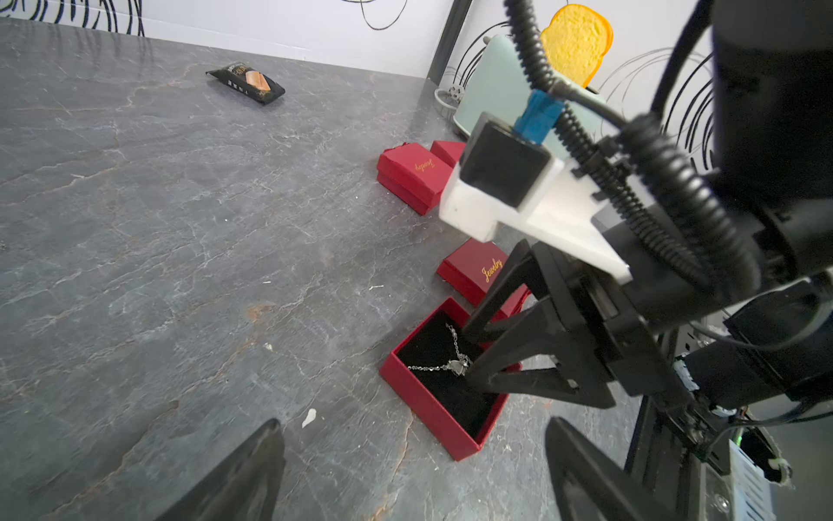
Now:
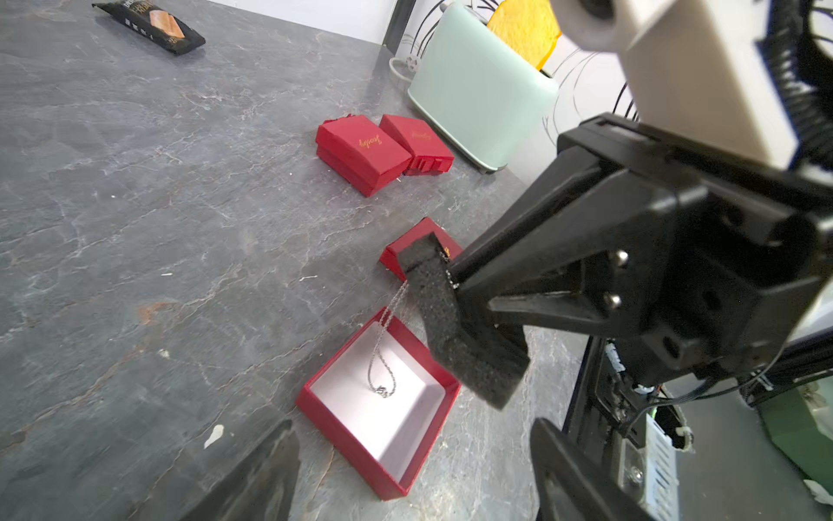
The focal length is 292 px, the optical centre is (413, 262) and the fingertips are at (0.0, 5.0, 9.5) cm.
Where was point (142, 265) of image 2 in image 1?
[249, 274]
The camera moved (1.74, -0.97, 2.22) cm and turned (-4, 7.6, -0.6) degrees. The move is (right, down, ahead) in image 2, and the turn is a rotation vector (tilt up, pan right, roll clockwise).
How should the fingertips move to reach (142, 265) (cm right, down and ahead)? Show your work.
Same point in image 1: (249, 274)
Lens distortion: small
With the camera's turn undone = (249, 274) rotated by (4, -7.6, 0.6) degrees = (194, 252)
Shift in x = 194 - 142 = 52 px
Pixels from centre = 194 - 413 = -219 px
Depth = (focal length * move right - pixels from centre * move ahead) / shift = (292 * 1.74 - (-219) * 2.22) / 52 = (508.08 - (-486.18)) / 52 = 994.26 / 52 = 19.1 cm
Right of the camera = (x - centre x) * depth / focal length = (142 - 413) * 19.1 / 292 = -17.7 cm
Down from the camera = (y - centre y) * depth / focal length = (265 - 262) * 19.1 / 292 = 0.2 cm
From the fingertips = (right, down, depth) - fingertips = (-17.7, 0.2, 19.1) - (0.0, 5.0, 9.5) = (-17.7, -4.8, 9.6) cm
Is that point where the fingertips would close? no
